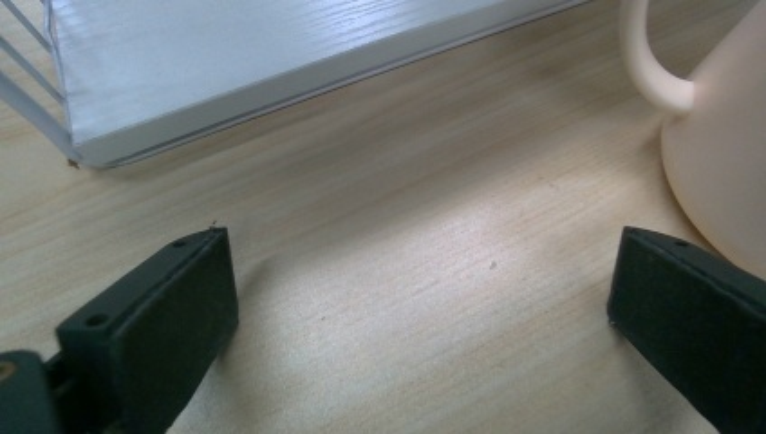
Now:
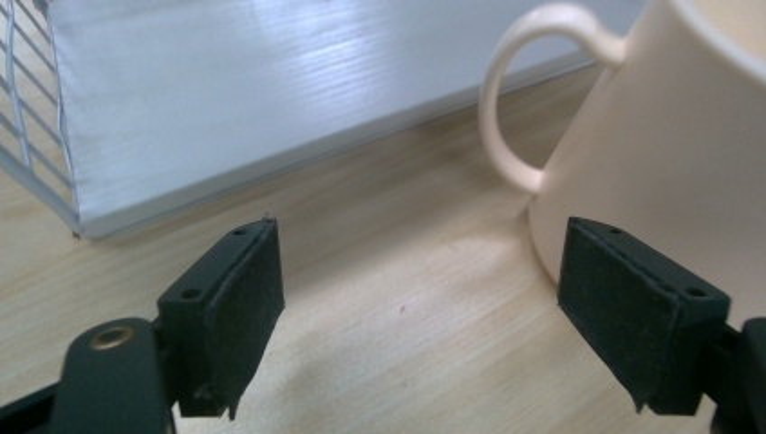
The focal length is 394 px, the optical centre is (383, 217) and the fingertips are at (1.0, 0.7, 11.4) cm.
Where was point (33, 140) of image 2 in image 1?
[22, 48]
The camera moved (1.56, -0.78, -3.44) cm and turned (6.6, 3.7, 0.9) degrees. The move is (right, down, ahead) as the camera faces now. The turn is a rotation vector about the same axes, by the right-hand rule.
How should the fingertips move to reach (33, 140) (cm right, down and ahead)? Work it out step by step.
Same point in image 1: (22, 48)
Lens distortion: small
With the camera's turn undone = (22, 48) rotated by (-6.6, -3.7, -0.9) degrees = (-13, 97)
Parallax in x = -13 - 33 = -46 px
Pixels from centre = -13 - 383 = -396 px
Depth = (focal length * move right - pixels from centre * move ahead) / parallax = (394 * 1.56 - (-396) * (-3.44)) / (-46) = (614.64 - 1362.24) / (-46) = -747.6 / (-46) = 16.3 cm
Right of the camera: about -14.7 cm
Down from the camera: about -3.2 cm
From the fingertips = (right, down, depth) - fingertips = (-14.7, -3.2, 16.3) - (1.0, 0.7, 11.4) = (-15.7, -3.9, 4.9) cm
Between the fingers? no
